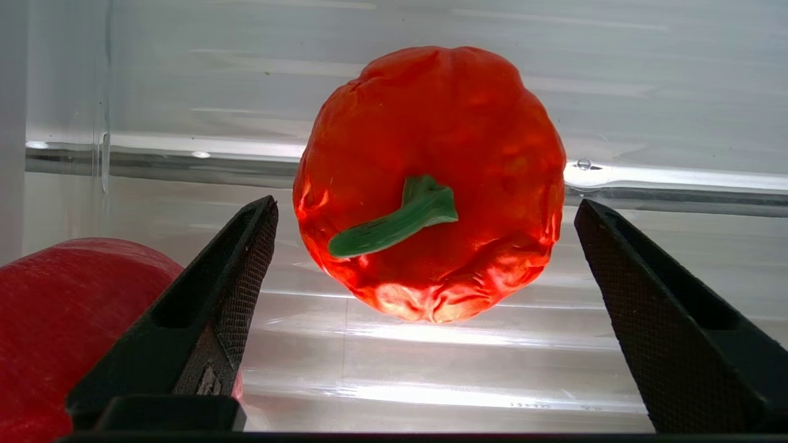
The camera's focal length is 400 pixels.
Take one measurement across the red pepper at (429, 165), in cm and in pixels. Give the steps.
Real size ≈ 7.3 cm
Edge pixels: (421, 319), (436, 46)
Size in the image = √((436 - 421)² + (319 - 46)²) = 273 px
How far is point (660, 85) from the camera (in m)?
0.162
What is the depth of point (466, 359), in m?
0.172
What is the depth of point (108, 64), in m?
0.165
